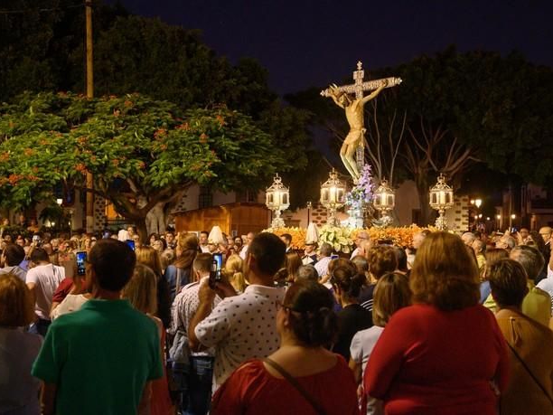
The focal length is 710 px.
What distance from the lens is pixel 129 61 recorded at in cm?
2601

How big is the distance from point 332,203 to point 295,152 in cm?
881

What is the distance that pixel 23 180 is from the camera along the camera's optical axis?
21.0m

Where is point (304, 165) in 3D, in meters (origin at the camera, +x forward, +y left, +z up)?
(29.15, -1.16, 1.70)

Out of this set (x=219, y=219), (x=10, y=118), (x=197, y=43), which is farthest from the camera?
(x=219, y=219)

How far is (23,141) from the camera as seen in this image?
21713 millimetres

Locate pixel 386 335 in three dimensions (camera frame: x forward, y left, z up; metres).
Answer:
(3.22, -0.49, -0.58)

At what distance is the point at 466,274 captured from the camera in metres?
3.44

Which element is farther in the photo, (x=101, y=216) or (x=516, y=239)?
(x=101, y=216)

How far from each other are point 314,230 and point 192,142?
26.0 ft

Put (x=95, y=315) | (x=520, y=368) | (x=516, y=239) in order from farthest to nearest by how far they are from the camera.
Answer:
(x=516, y=239)
(x=520, y=368)
(x=95, y=315)

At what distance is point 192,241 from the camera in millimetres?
7614

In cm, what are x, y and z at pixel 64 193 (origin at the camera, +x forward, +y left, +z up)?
(2809, 832, 57)

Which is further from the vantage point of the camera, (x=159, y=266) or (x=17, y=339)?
(x=159, y=266)

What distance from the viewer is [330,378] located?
2.95 m

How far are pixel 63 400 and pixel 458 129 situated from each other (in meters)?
31.6

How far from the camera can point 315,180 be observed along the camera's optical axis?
3506cm

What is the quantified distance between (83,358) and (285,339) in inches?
36.8

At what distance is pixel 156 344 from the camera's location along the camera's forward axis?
355 cm

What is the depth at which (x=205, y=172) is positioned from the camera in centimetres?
2196

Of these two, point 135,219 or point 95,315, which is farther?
point 135,219

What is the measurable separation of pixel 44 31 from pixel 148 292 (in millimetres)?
23900

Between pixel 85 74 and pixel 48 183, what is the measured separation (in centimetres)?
621
